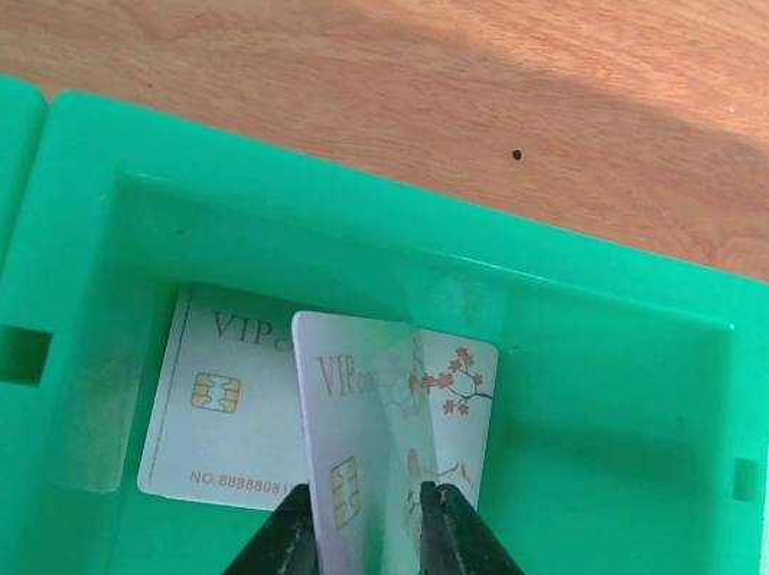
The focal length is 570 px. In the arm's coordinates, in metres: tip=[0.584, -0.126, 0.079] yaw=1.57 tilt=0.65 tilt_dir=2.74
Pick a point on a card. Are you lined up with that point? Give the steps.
Card: pixel (224, 438)
Going straight down, the gripper lands at: (375, 515)
Offset right in the picture ≈ -0.024 m
Offset up in the picture ≈ 0.009 m
Picture right, in the arm's axes = (cos(yaw), sin(yaw)) = (cos(1.57), sin(1.57)) = (0.001, 1.000)
Picture up, in the arm's axes = (-sin(yaw), cos(yaw)) = (-1.000, 0.001)
Move = offset right × picture right + offset up × picture up = -0.024 × (0.001, 1.000) + 0.009 × (-1.000, 0.001) = (-0.009, -0.024) m
New position = tip + move = (0.584, -0.126) + (-0.009, -0.024) = (0.575, -0.150) m
Length of the move = √((-0.009)² + (-0.024)²) = 0.026 m
Lined up (within 0.02 m)? 0.026 ≥ 0.02, so no
